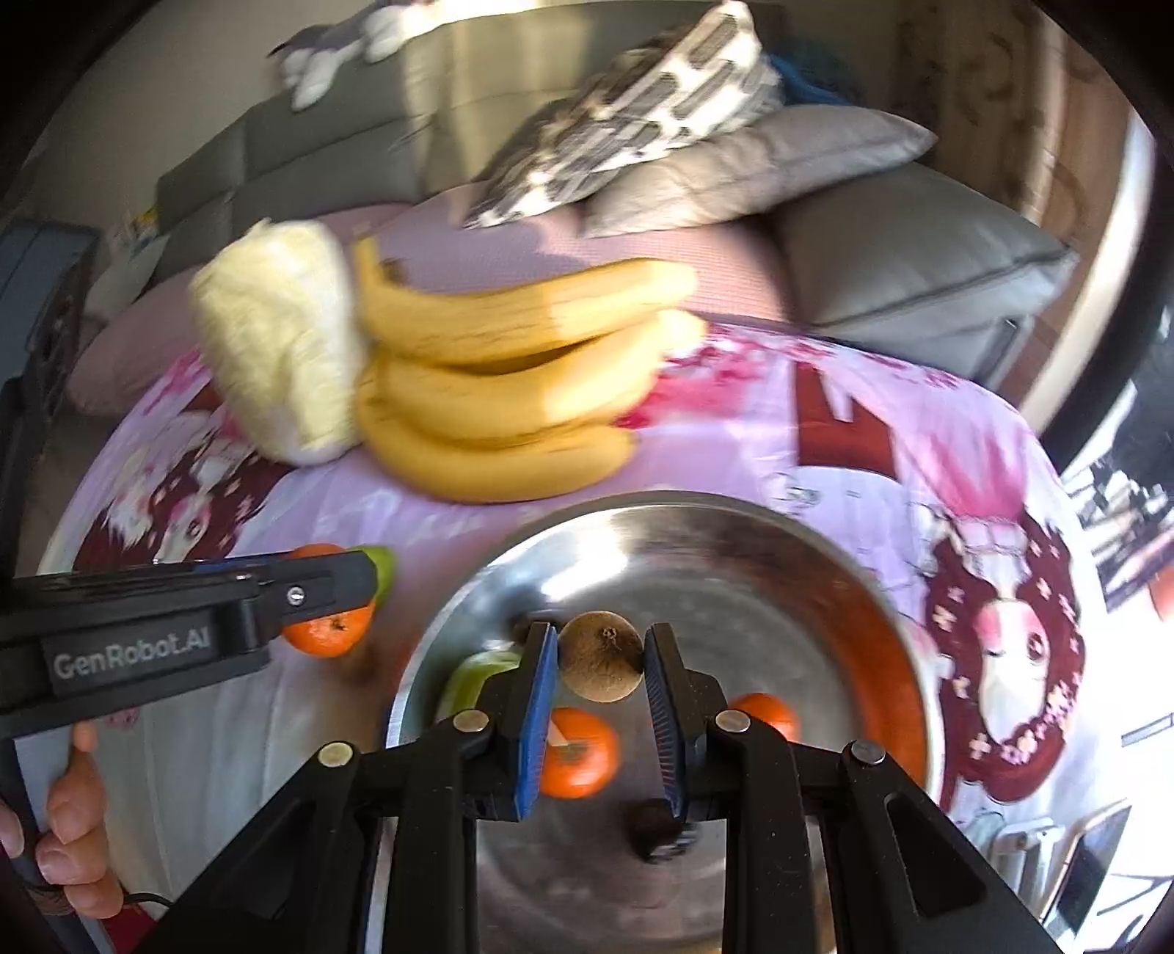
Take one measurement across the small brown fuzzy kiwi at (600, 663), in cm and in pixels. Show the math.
Physical size ≈ 2.6 cm
Endpoints: (600, 610), (600, 703)
Apparent size = 703 - 610 = 93 px
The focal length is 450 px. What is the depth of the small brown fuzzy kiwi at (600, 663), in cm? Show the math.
Depth = focal length × physical size / apparent size = 450 × 2.6 / 93 = 12.6 cm
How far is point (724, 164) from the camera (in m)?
0.34
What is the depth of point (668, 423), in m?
0.28
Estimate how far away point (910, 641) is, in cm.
15.6
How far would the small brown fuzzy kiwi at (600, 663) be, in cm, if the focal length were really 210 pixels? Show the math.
Depth = focal length × physical size / apparent size = 210 × 2.6 / 93 = 5.9 cm
